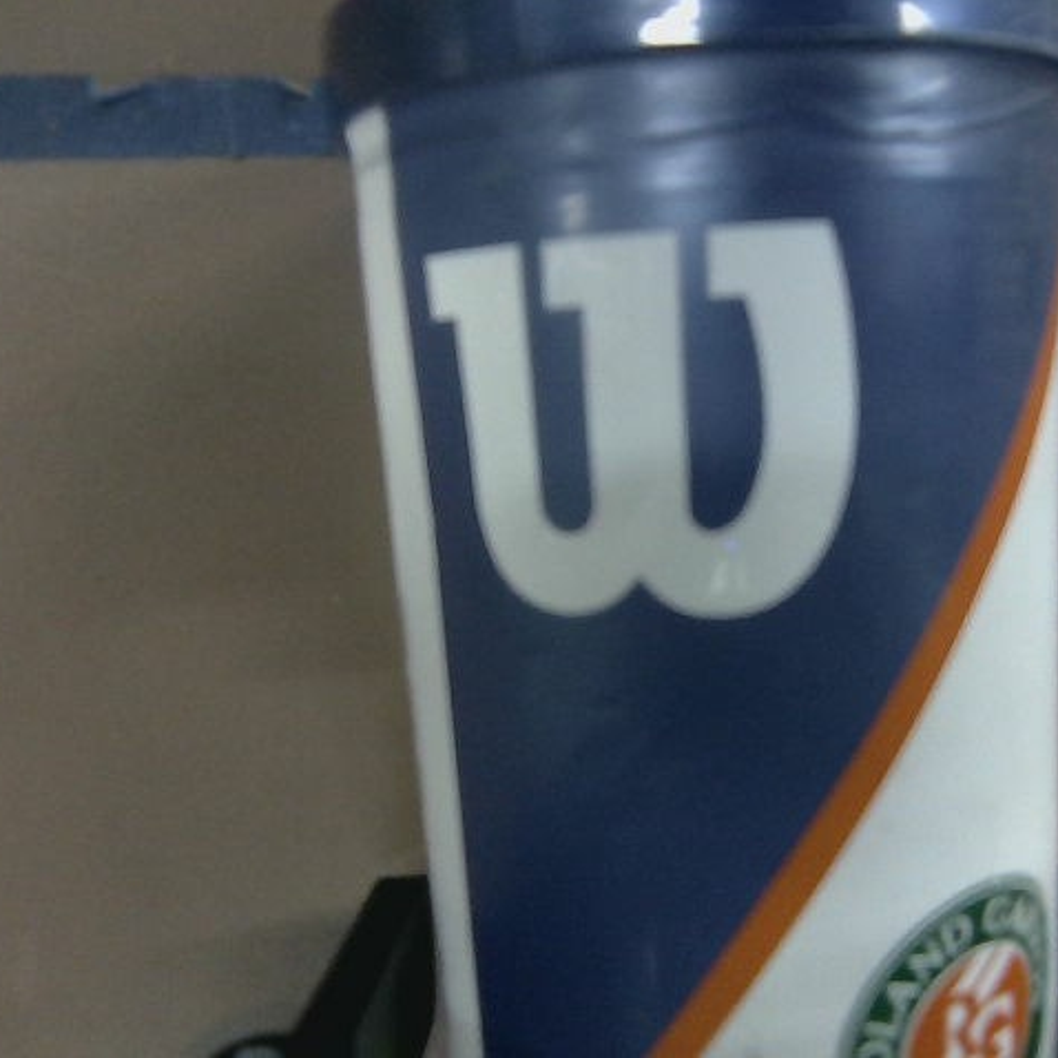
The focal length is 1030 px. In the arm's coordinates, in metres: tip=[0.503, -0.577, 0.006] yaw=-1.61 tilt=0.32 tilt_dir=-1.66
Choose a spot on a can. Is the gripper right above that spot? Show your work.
Can: at (716, 255)
Where the gripper would land: (694, 867)
Error right in the picture ≈ -0.019 m (as if seen from straight overhead; perspective puts the point's pixel right of the landing spot)
Error up in the picture ≈ 0.090 m
Picture right, in the arm's axes = (cos(yaw), sin(yaw)) = (cos(-1.61), sin(-1.61)) = (-0.039, -0.999)
Picture up, in the arm's axes = (-sin(yaw), cos(yaw)) = (0.999, -0.039)
Move = error right * picture right + error up * picture up = -0.019 * (-0.039, -0.999) + 0.090 * (0.999, -0.039) = (0.091, 0.015) m
New position = tip + move = (0.503, -0.577) + (0.091, 0.015) = (0.594, -0.562) m
Distance to move = sqrt(0.091^2 + 0.015^2) = 0.092 m
Lined up (within 0.02 m)? 0.092 >= 0.02, so no
